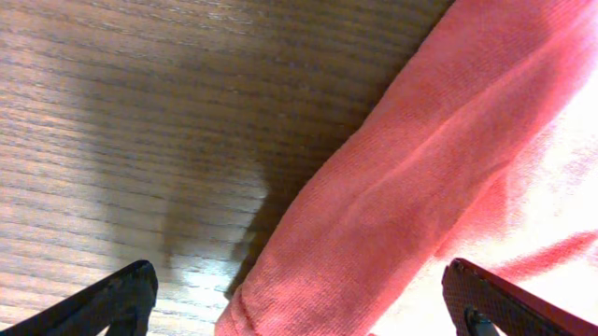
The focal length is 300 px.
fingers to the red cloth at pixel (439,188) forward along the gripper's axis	0.012 meters.
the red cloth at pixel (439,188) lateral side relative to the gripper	Right.
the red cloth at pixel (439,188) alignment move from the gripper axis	Right by 0.044 meters / up by 0.025 meters.
